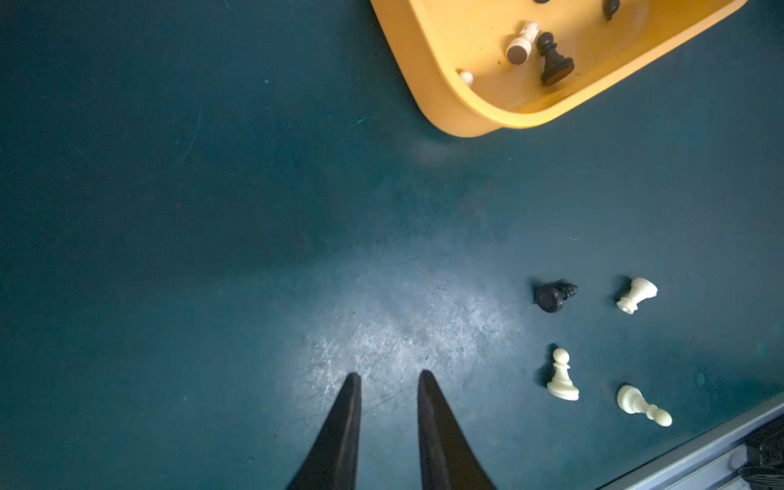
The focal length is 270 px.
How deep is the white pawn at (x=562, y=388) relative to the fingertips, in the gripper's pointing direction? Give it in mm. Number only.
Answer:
91
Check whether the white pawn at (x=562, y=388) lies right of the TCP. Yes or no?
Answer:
Yes
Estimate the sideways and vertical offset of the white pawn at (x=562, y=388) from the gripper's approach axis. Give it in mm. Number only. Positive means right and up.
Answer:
148, -124
